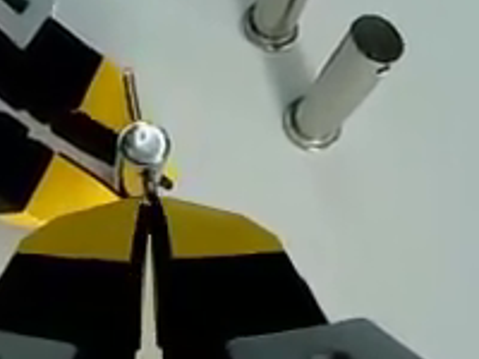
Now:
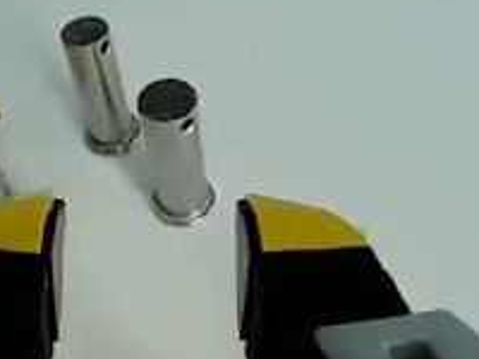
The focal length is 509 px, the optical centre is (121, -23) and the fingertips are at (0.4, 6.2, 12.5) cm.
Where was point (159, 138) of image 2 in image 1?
[346, 68]
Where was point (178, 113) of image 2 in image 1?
[383, 57]
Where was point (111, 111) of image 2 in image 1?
[288, 7]
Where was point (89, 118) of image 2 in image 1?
[261, 3]
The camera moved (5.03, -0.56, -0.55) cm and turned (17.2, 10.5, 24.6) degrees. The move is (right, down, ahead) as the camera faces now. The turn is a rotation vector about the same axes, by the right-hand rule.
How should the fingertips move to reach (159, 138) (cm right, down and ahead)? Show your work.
Same point in image 1: (346, 68)
Lens distortion: too large to triangulate
Depth by eye: about 16.0 cm
Right of the camera: about 1.2 cm
Down from the camera: about 5.3 cm
Offset = (right, down, depth) - fingertips = (1.2, 5.3, 16.0) - (0.4, 6.2, 12.5) = (0.8, -0.9, 3.5) cm
Between the fingers? no
